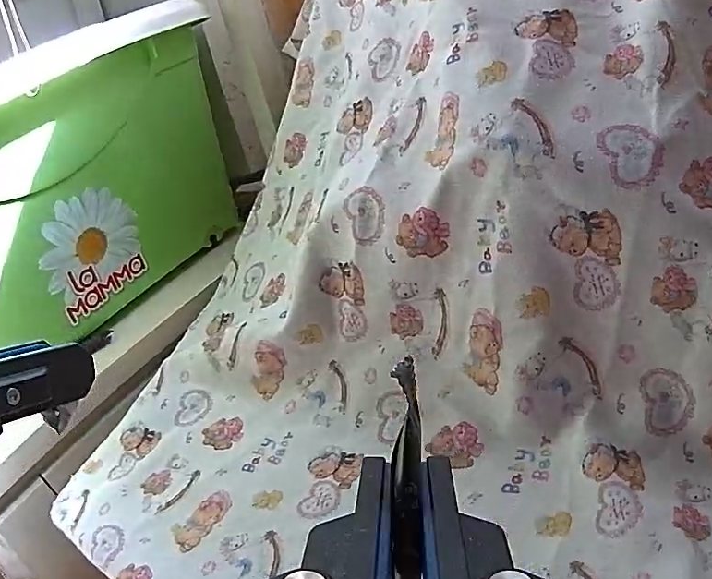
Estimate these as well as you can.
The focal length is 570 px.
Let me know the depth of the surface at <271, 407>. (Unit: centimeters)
39.7
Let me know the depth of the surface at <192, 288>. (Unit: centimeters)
57.3
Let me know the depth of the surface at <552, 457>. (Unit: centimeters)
29.1
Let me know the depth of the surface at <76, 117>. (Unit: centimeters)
46.1
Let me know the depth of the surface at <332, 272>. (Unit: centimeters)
38.3
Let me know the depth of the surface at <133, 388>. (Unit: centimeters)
51.4
